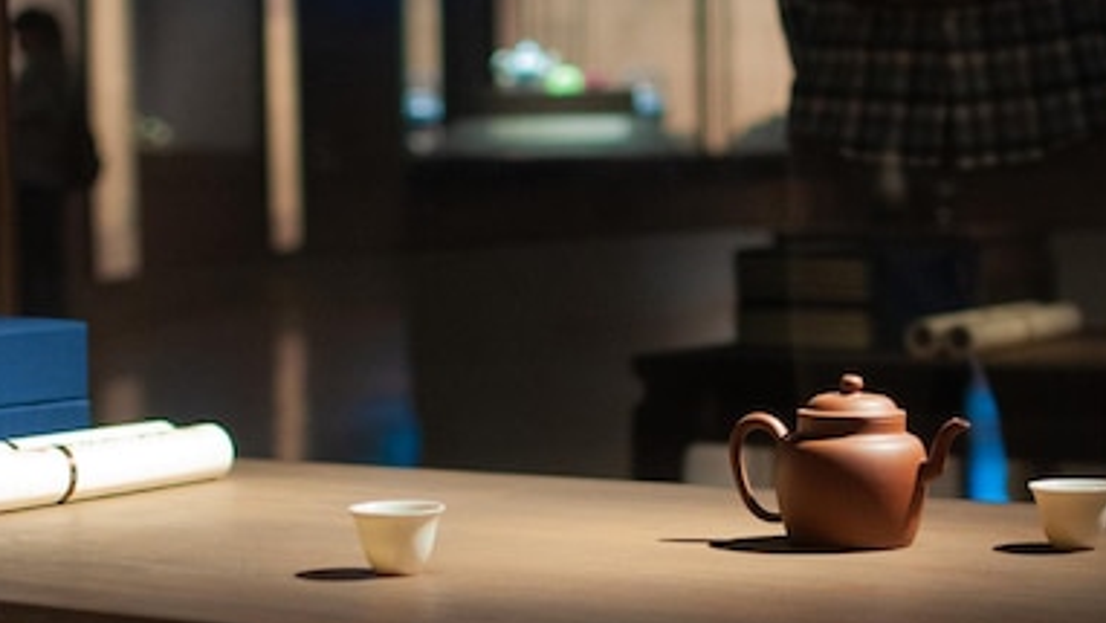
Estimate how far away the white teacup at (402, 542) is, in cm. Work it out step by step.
Edges: (348, 510), (445, 510)
Real size: about 7.0 cm
Size in the image = 445 - 348 = 97 px
Focal length: about 2670 px
Depth = focal length * real size / size in the image = 2670 * 7.0 / 97 = 192.7 cm
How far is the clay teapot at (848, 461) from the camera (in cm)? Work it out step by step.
Edges: (730, 432), (966, 432)
Real size: about 17.9 cm
Size in the image = 966 - 730 = 236 px
Depth = focal length * real size / size in the image = 2670 * 17.9 / 236 = 202.5 cm
